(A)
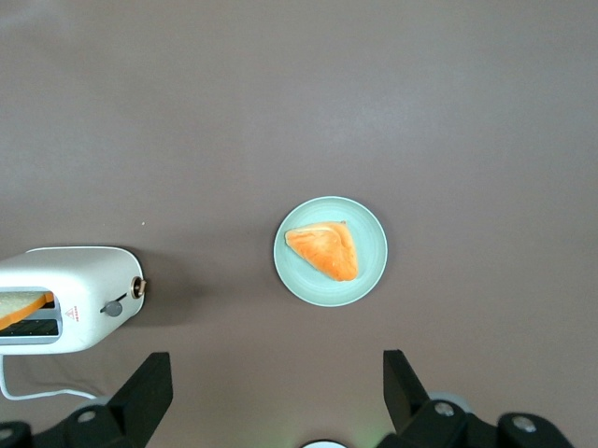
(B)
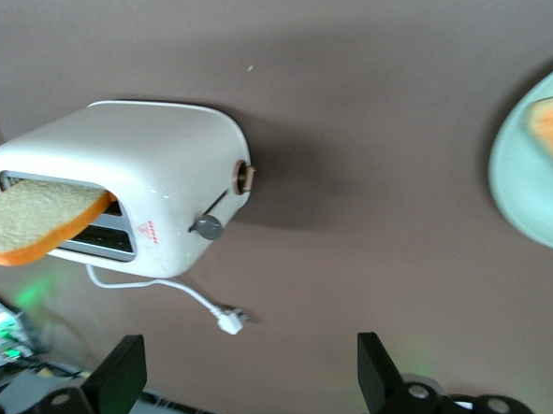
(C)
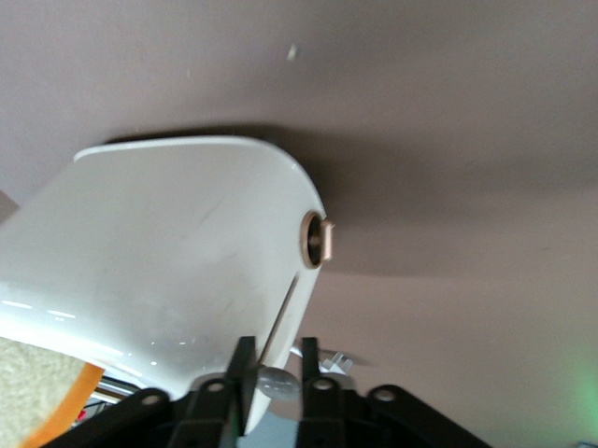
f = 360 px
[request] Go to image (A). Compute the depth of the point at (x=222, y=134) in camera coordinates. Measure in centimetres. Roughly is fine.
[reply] It's roughly 63cm from the lens.
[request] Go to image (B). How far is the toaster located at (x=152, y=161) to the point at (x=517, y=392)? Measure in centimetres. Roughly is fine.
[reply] Approximately 56cm.
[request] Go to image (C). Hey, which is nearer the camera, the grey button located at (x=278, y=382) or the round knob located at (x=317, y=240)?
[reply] That's the grey button.
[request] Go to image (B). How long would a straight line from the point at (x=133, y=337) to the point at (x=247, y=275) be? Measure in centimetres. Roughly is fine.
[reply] Roughly 40cm.
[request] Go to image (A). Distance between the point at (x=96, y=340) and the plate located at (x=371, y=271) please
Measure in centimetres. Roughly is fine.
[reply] Around 46cm, point to point.
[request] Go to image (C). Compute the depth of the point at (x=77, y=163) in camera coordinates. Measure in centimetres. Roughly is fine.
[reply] It's about 28cm away.
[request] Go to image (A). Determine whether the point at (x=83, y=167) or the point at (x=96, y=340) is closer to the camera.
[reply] Going with the point at (x=96, y=340).
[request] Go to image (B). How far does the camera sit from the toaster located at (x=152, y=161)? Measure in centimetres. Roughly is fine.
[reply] 30cm or so.
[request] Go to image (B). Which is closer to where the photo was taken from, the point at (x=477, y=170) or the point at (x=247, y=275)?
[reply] Looks like the point at (x=477, y=170).
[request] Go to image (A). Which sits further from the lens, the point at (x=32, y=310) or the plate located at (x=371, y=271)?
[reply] The more distant is the plate located at (x=371, y=271).
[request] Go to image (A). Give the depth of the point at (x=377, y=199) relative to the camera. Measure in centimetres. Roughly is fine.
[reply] Looks like 65cm.
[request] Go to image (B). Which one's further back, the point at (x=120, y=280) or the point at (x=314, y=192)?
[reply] Farther: the point at (x=120, y=280)
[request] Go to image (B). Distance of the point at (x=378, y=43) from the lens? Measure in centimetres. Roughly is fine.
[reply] Looks like 33cm.
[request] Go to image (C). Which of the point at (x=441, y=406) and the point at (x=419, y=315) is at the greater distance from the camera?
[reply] The point at (x=441, y=406) lies farther out.
